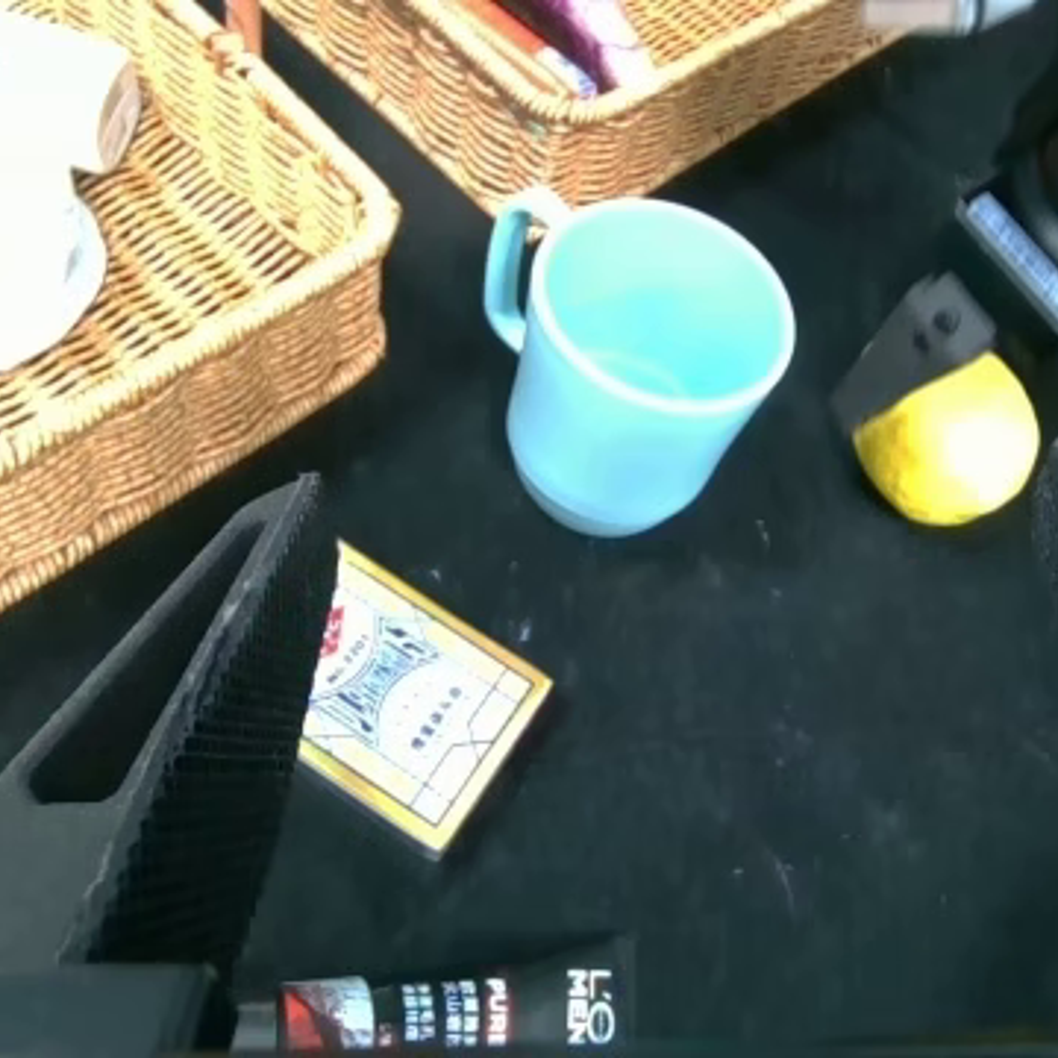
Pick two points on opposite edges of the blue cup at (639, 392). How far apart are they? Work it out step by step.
Physical size ≈ 10.8 cm
Opposite edges: (639, 201), (639, 530)
Size in pixels = 530 − 201 = 329 px
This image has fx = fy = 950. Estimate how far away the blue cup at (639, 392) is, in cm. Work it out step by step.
Distance = focal length × physical size ÷ size in pixels = 950 × 10.8 ÷ 329 = 31.2 cm
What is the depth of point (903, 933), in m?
0.296
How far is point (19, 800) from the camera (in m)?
0.073
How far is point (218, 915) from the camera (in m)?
0.085
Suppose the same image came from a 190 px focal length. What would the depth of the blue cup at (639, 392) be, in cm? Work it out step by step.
Distance = focal length × physical size ÷ size in pixels = 190 × 10.8 ÷ 329 = 6.2 cm
